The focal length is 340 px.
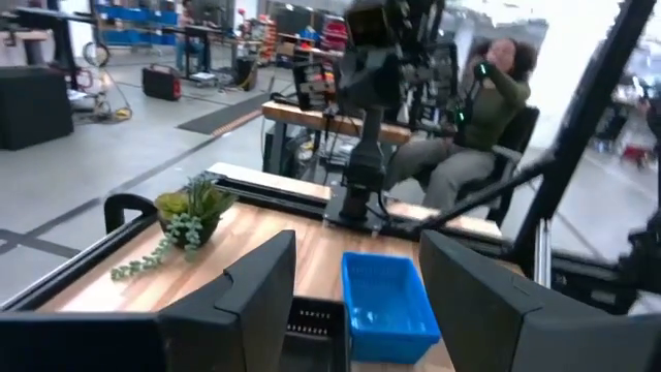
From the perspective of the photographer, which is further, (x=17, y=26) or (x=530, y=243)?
(x=17, y=26)

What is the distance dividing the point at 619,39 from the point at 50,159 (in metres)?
3.257

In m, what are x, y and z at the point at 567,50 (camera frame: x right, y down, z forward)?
(2.555, -1.509, 3.604)

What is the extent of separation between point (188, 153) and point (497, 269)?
321.2cm

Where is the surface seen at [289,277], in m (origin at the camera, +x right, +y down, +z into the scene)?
(-0.012, 0.024, 0.091)

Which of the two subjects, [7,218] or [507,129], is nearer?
[507,129]

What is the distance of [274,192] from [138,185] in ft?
6.487

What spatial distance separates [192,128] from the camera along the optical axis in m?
3.579

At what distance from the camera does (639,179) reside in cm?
386.5

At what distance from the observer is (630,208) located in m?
3.154

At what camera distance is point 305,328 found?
447 millimetres

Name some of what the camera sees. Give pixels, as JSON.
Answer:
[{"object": "person", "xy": [485, 103]}]

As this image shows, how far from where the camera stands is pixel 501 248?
71.0 centimetres

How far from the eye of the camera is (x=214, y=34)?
448.6 cm

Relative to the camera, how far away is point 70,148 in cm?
271.4

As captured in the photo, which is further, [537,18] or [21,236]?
[537,18]

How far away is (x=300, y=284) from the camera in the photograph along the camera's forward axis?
1.786 feet

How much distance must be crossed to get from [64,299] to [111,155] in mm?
2721
